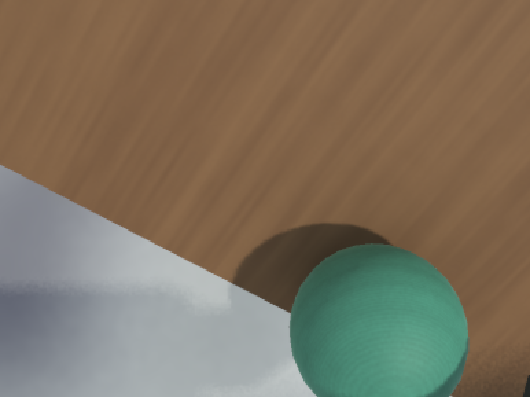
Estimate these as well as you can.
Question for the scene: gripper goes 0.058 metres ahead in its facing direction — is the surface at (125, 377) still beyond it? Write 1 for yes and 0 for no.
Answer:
0
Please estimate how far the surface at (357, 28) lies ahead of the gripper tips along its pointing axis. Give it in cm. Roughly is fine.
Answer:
4 centimetres
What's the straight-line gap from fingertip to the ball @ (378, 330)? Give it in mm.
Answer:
28 millimetres
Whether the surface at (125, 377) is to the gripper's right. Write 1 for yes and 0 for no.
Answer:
0
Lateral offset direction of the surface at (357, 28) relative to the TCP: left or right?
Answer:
right
